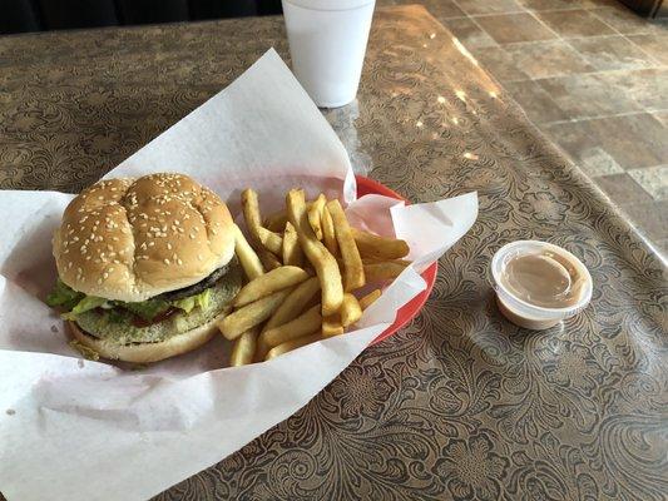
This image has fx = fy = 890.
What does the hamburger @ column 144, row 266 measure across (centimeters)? 11.0 centimeters
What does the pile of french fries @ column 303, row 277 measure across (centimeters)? 10.3 centimeters
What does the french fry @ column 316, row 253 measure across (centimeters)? 1.2 centimeters
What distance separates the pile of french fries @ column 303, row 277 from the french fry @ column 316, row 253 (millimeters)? 16 millimeters
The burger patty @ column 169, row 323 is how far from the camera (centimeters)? 52.6 centimeters
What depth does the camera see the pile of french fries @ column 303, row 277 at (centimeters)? 53.5 centimeters
